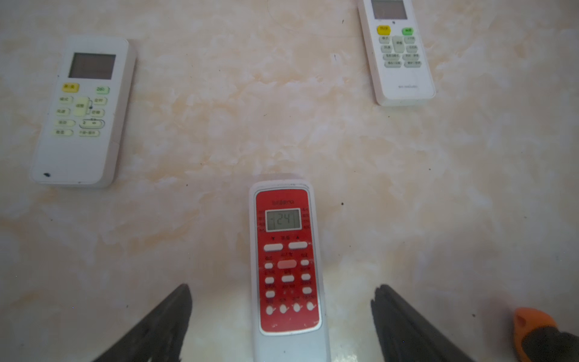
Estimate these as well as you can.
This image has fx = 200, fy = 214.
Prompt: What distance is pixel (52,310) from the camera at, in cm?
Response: That's 14.9 cm.

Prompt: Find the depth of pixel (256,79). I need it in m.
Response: It's roughly 0.206 m from the lens.

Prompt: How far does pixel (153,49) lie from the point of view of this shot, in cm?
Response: I'd estimate 20.6 cm.

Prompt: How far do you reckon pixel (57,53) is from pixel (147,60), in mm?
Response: Approximately 86 mm.

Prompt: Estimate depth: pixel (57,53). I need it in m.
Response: 0.199 m.

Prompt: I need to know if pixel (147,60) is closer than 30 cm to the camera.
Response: Yes.

